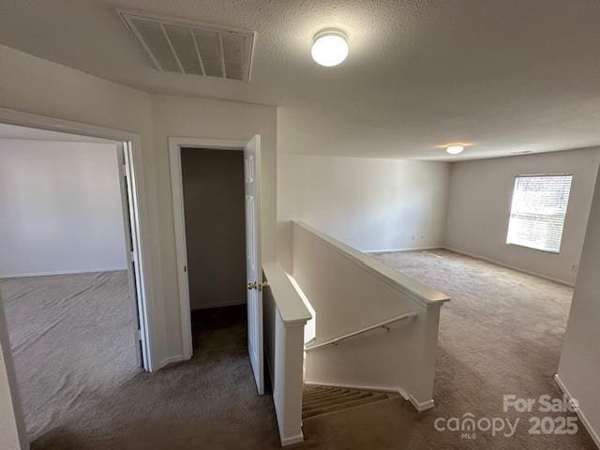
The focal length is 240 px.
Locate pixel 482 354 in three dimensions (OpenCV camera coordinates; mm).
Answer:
(1905, 1356, 2559)

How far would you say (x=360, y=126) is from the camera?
9.94 feet

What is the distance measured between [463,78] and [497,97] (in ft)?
2.03

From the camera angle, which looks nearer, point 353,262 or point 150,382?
point 150,382

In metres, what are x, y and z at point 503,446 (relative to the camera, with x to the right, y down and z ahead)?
(1.33, 1.44, 1.59)

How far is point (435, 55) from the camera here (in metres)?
1.39

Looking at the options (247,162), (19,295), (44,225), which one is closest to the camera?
(247,162)

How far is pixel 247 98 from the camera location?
2.10m

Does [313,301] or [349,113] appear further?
[313,301]

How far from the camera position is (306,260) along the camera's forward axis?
181 inches

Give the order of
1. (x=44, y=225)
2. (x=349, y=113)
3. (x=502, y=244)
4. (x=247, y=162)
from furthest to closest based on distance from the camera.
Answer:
1. (x=502, y=244)
2. (x=44, y=225)
3. (x=349, y=113)
4. (x=247, y=162)

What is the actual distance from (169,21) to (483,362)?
3.58 meters

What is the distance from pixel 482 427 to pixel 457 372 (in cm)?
59

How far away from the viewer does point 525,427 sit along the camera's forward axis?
176cm

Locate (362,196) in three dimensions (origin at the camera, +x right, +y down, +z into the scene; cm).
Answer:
(163, -75, 640)

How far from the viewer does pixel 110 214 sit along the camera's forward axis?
4805mm

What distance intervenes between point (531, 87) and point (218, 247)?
3.68 meters

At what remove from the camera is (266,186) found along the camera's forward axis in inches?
94.1

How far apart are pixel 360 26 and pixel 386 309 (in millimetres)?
2057

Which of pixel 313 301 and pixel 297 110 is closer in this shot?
pixel 297 110

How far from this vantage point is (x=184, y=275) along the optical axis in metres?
2.29

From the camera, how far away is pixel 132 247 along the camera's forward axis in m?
2.11

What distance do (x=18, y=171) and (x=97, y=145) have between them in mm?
1263
